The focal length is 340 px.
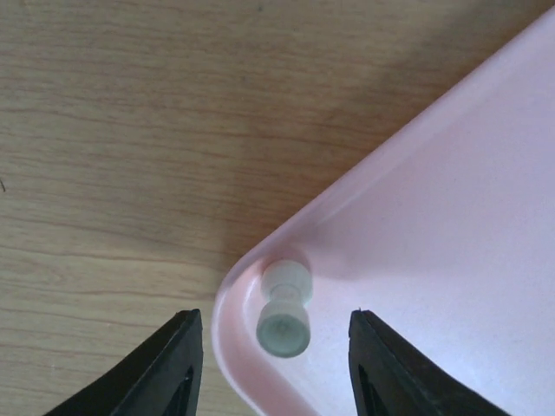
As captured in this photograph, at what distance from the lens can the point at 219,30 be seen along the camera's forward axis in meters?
0.10

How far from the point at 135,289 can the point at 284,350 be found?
0.06 meters

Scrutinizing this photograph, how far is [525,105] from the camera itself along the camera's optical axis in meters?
0.10

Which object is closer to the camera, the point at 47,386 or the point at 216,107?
the point at 216,107

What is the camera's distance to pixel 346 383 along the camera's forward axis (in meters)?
0.12

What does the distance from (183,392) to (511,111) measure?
0.382ft

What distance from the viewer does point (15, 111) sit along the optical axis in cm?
10.7

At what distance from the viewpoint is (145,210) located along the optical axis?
112 mm

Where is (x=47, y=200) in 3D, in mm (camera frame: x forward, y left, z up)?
(113, 77, 3)

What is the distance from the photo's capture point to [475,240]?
0.11 metres

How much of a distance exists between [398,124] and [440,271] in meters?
0.05

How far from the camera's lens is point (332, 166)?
0.11m

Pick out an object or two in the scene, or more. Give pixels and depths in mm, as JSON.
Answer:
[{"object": "pink tray", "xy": [451, 260], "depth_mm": 108}]

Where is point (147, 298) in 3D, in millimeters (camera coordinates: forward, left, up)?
(119, 45, -31)

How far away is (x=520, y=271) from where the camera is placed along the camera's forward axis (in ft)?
0.35

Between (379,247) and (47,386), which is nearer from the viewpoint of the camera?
(379,247)

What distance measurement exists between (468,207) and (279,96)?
0.220 feet
